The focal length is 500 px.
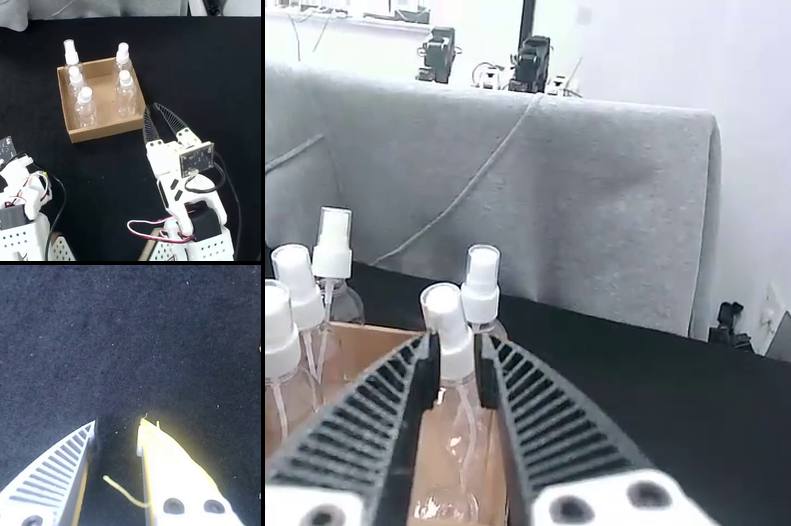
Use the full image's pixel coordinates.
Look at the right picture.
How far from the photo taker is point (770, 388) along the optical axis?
42.1 centimetres

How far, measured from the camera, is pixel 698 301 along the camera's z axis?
55.5cm

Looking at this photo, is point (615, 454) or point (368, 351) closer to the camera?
point (615, 454)

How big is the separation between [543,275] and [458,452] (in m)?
0.240

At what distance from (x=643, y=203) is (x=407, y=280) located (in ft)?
0.828

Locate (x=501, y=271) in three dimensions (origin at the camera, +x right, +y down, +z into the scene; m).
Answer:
(-0.028, 0.009, 0.521)

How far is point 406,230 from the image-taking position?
20.28 inches

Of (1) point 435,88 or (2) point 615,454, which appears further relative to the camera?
(1) point 435,88

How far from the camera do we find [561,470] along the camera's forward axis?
85 mm

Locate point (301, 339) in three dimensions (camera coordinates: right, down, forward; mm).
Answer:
(-121, 41, 260)

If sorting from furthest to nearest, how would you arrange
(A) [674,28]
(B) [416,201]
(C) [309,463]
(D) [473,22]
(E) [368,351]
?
(D) [473,22], (A) [674,28], (B) [416,201], (E) [368,351], (C) [309,463]

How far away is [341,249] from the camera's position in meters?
0.292

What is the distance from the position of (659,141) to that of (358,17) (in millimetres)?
1496

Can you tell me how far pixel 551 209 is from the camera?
1.660ft

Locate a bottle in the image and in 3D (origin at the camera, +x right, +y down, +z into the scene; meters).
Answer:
(445,319), at (-0.036, 0.024, 0.212)

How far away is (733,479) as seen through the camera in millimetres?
332

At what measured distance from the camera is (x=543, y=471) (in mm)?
85

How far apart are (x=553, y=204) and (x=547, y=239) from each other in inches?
1.44
